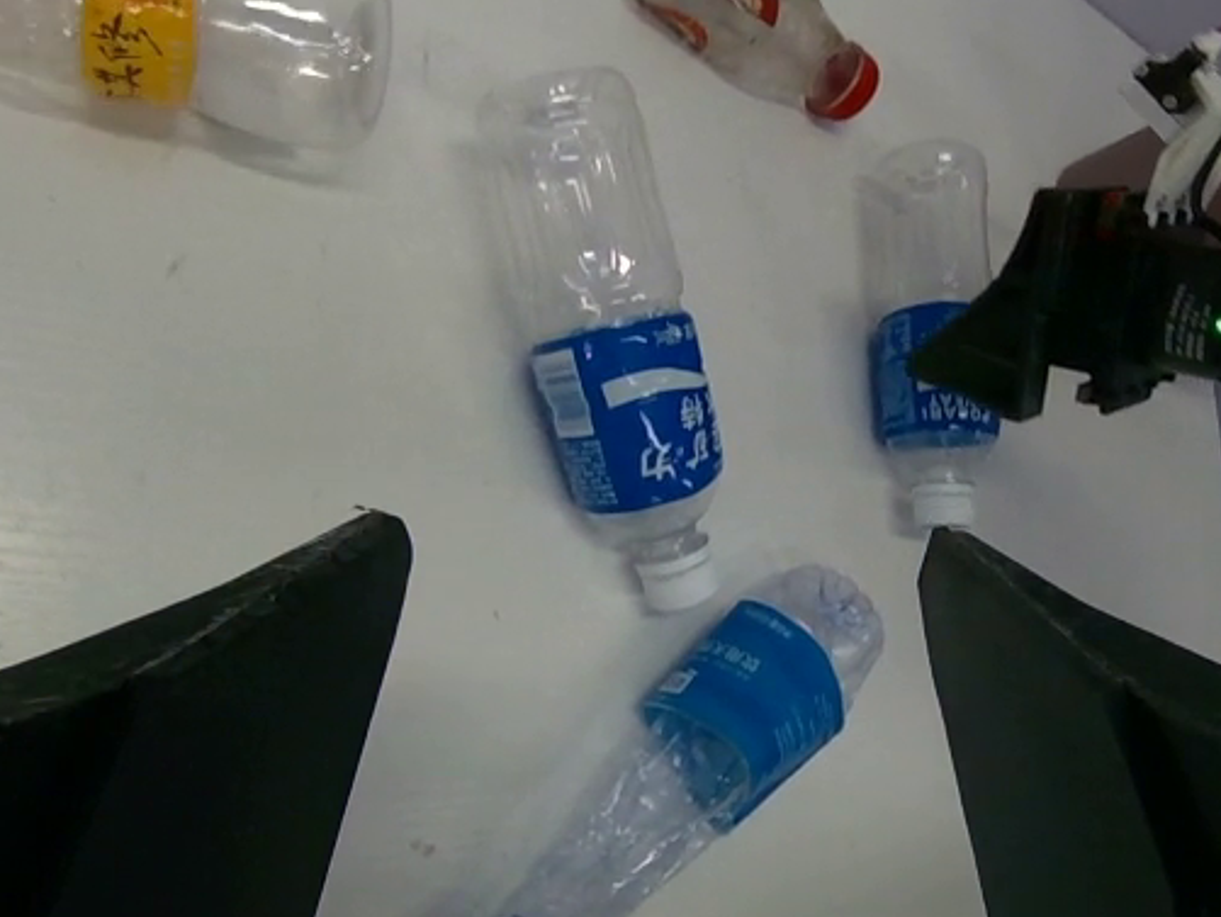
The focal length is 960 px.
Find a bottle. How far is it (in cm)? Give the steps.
Location: (760, 694)
Edge pixels: (619, 748), (712, 841)
Size in pixels = √((712 − 619)² + (841 − 748)²) = 132 px
Real size ≈ 5.2 cm
Depth = focal length × real size ÷ size in pixels = 960 × 5.2 ÷ 132 = 37.8 cm
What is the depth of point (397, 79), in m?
0.375
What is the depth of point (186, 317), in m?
0.310
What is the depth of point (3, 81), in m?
0.288
